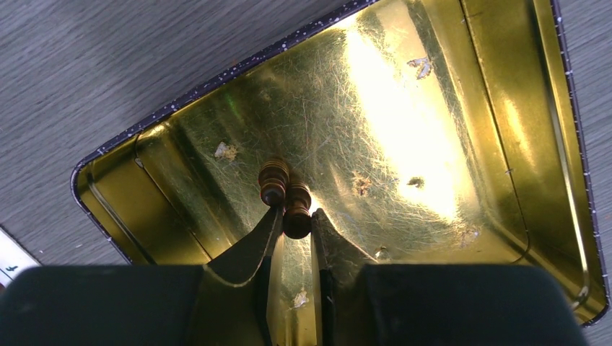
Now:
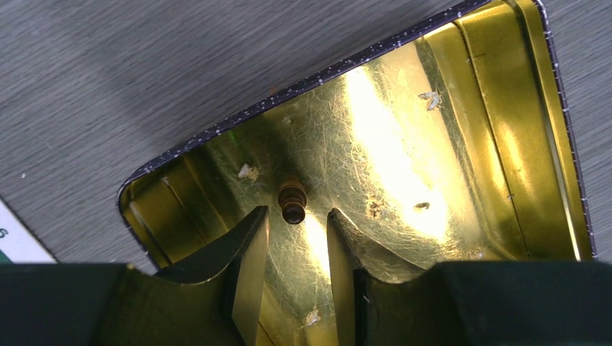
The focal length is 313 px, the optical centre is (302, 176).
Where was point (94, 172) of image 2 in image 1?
[54, 155]
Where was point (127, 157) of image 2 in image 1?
[88, 137]
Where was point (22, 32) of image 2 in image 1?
out of view
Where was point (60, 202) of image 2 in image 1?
[19, 189]
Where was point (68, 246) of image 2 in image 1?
[32, 230]
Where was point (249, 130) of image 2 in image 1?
[221, 104]
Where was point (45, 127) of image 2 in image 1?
out of view
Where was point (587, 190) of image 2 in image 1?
[589, 163]
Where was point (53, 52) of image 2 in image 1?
out of view
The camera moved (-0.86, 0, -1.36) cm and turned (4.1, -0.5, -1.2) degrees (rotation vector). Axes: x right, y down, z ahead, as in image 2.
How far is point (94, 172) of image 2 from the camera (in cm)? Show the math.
In image 1: (54, 155)
Lens distortion: small
With the camera's turn undone = (54, 155) rotated by (-4.1, 0.5, 1.2) degrees = (59, 172)
Disparity in x = 59 − 94 = -35 px
Pixels from centre = 59 − 302 = -243 px
Depth = (focal length × move right − pixels from centre × move ahead) ÷ disparity = (313 × (-0.86) − (-243) × (-1.36)) ÷ (-35) = (-269.18 − 330.48) ÷ (-35) = -599.66 ÷ (-35) = 17.1 cm
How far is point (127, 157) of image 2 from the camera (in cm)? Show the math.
In image 1: (88, 137)
Lens distortion: small
With the camera's turn undone = (88, 137) rotated by (-4.1, 0.5, 1.2) degrees = (94, 155)
Disparity in x = 94 − 127 = -33 px
Pixels from centre = 94 − 302 = -208 px
Depth = (focal length × move right − pixels from centre × move ahead) ÷ disparity = (313 × (-0.86) − (-208) × (-1.36)) ÷ (-33) = (-269.18 − 282.88) ÷ (-33) = -552.06 ÷ (-33) = 16.7 cm
